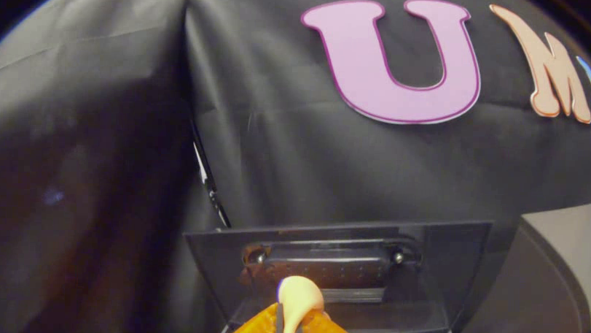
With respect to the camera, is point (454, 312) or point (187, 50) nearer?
point (454, 312)

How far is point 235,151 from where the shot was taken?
16.97 inches

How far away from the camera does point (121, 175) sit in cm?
27.5

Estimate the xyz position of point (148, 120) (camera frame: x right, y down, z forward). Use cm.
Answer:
(-22.4, -9.3, 31.6)

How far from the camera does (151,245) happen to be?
0.315 meters

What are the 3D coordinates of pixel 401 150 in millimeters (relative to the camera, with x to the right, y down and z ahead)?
(190, -39, 402)

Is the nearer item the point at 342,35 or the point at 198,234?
the point at 198,234

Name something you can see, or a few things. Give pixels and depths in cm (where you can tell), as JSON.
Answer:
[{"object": "black cloth wall", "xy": [112, 120], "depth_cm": 25.4}, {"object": "thin cable", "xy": [210, 189]}, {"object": "round grey tabletop", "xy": [549, 288]}]

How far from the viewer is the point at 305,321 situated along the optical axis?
9.8cm

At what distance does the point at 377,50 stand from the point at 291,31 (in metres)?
0.159

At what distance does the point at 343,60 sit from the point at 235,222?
0.414m

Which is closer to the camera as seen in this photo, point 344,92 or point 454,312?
point 454,312

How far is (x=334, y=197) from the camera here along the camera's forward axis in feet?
1.510

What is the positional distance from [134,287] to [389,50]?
619mm

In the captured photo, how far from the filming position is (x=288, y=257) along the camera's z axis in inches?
7.89

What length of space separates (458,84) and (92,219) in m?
0.605

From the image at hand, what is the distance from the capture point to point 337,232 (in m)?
0.192

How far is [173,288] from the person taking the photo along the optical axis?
333 millimetres
